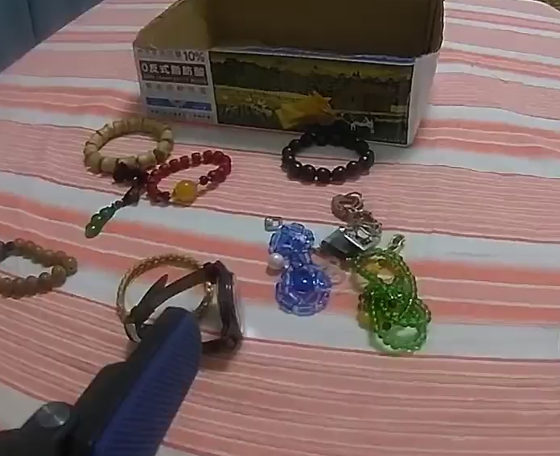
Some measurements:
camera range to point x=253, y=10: 581mm
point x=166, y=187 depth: 412mm
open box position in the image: x=290, y=65
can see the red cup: Nope
